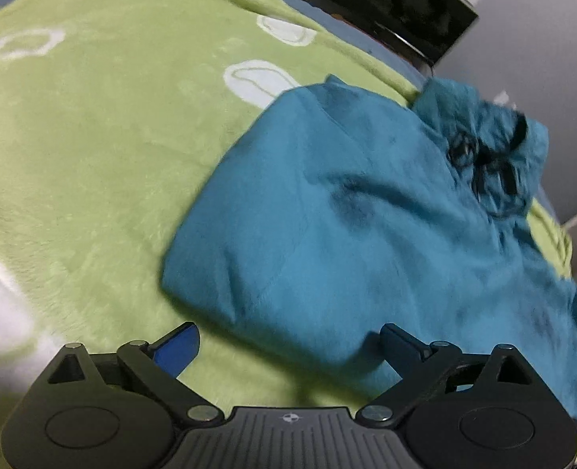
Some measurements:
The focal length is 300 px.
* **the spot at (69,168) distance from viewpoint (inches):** 5.1
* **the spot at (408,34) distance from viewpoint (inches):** 51.7
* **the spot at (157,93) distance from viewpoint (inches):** 7.7
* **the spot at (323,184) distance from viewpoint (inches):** 7.2
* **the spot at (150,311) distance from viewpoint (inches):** 4.9
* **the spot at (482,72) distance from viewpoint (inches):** 52.7
